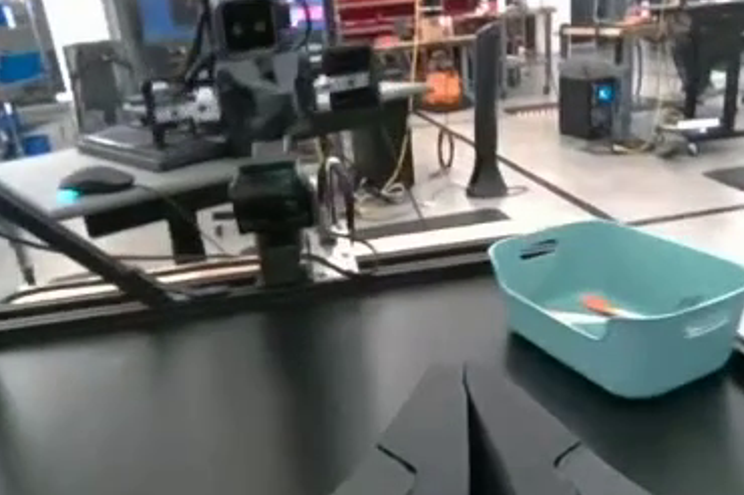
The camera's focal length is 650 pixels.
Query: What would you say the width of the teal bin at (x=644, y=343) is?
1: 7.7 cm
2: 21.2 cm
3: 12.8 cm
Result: 2
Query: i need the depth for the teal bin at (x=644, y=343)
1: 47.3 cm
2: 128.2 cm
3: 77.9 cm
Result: 1
